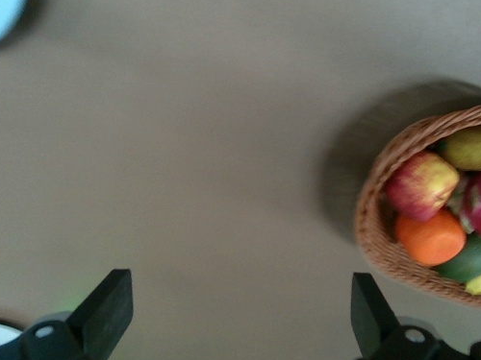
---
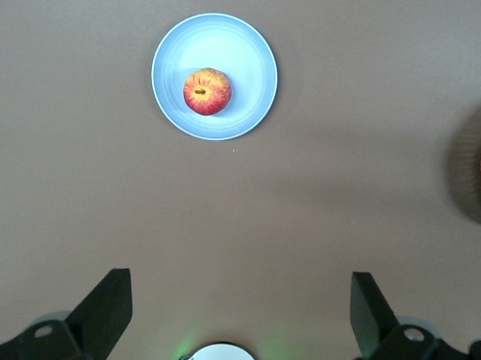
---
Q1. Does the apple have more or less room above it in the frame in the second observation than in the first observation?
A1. Less.

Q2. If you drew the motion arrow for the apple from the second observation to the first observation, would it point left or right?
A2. Right.

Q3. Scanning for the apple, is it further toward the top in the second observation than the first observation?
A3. Yes.

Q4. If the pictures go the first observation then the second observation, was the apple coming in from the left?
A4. No.

